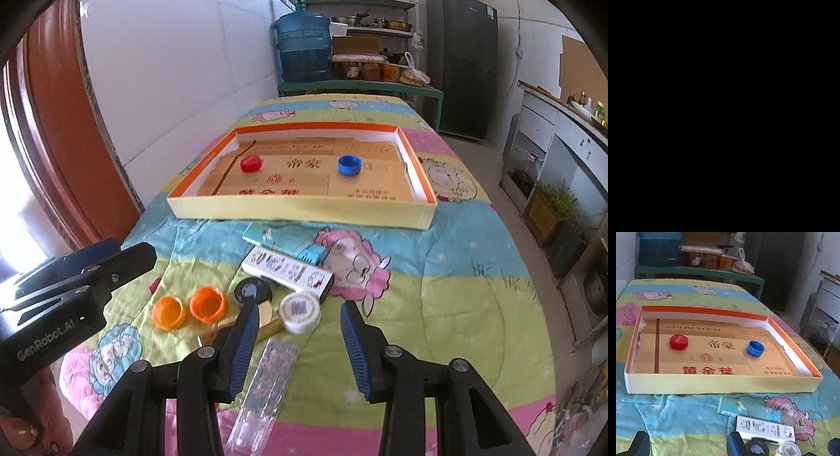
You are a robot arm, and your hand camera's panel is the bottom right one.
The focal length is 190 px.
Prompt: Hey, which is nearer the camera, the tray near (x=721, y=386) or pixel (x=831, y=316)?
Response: the tray near (x=721, y=386)

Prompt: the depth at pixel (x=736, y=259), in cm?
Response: ~134.4 cm

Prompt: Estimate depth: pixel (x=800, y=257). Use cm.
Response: ~228.2 cm

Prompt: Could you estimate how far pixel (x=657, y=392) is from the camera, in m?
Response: ~0.219 m

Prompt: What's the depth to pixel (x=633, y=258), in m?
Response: ~0.830 m

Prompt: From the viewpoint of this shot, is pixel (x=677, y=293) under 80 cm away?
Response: yes

